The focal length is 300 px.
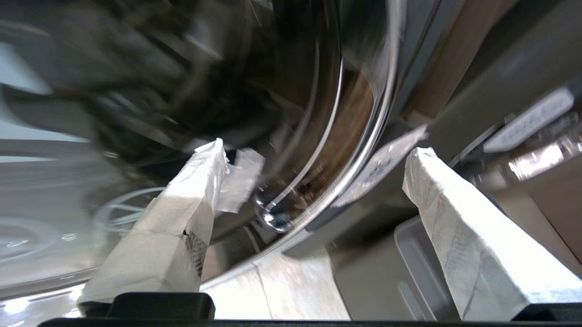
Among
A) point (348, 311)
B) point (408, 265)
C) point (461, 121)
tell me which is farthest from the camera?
point (348, 311)

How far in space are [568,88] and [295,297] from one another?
0.661 m

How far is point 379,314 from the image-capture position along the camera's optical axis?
631mm

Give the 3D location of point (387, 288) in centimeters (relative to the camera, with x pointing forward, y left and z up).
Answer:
(59.2, -19.7, -24.5)

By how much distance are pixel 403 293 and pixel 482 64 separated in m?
0.435

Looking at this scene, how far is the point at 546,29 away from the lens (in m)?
0.241

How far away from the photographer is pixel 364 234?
685 millimetres

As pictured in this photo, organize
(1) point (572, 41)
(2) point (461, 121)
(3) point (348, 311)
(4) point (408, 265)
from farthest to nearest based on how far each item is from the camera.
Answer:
(3) point (348, 311), (4) point (408, 265), (2) point (461, 121), (1) point (572, 41)

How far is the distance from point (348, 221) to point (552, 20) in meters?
0.414

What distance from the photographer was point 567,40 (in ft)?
0.801

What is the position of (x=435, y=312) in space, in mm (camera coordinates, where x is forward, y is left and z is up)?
(500, -250, -249)

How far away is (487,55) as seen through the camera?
0.270 metres

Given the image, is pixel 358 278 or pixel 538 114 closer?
pixel 538 114

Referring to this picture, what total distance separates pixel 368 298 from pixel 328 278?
6.28 inches

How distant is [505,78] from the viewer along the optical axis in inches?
11.01

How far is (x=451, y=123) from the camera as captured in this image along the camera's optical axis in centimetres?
33.1

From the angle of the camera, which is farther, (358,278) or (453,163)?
(358,278)

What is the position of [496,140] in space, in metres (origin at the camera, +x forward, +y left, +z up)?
(0.367, -0.260, 0.033)

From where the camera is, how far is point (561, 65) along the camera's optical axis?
26.2 centimetres

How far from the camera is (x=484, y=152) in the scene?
1.285 ft

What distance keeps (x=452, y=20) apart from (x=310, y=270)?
714mm

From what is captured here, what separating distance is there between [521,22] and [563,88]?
4.15 inches
